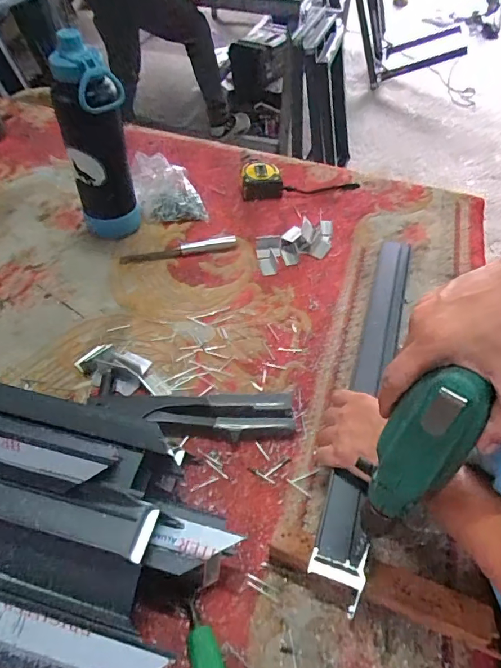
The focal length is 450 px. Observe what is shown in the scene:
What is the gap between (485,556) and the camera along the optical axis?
30.1 centimetres

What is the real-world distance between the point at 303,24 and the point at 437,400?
80.33 inches

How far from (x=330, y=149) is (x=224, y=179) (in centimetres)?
189.7

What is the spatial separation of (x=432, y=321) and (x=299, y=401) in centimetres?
30.6

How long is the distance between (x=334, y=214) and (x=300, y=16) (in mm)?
1468

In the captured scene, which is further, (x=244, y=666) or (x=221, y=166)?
(x=221, y=166)

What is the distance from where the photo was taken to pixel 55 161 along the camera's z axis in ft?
3.100

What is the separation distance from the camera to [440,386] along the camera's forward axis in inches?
10.96

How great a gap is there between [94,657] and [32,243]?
637 millimetres

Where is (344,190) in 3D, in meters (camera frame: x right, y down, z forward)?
(0.188, -0.287, 0.898)

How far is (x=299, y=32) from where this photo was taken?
1818 mm

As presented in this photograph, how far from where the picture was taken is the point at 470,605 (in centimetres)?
41.4

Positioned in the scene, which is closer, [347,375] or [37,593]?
[37,593]

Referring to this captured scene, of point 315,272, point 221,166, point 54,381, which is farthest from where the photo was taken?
point 221,166

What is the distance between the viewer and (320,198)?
2.858ft

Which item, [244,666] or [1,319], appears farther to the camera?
[1,319]

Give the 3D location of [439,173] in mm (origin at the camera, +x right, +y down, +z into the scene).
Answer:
(1071, -911, 2546)

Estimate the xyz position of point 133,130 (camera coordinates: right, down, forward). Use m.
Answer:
(-0.256, -0.444, 0.979)

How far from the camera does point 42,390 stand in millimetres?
588

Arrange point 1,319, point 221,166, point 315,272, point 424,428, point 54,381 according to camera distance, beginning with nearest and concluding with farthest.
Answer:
point 424,428
point 54,381
point 1,319
point 315,272
point 221,166

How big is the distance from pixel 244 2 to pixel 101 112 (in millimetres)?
1570

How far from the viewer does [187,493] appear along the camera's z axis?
50.4cm

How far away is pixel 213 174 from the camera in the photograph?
90.6 cm
